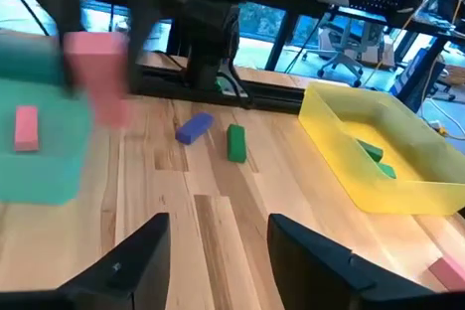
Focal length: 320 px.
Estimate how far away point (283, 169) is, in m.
0.46
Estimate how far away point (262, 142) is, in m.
0.50
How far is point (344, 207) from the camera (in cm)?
42.9
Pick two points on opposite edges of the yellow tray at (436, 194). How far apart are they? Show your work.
Real size ~ 28.2 cm
Edge pixels: (305, 93), (451, 214)
Apparent size = sqrt((451 - 305)**2 + (214 - 93)**2) = 190 px
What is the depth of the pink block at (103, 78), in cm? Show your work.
Real size ~ 2.5 cm
Edge pixels: (76, 80), (125, 78)
Apparent size = sqrt((125 - 76)**2 + (80 - 78)**2) = 49 px
Distance from the camera = focal length * real size / apparent size = 320 * 2.5 / 49 = 16.3 cm
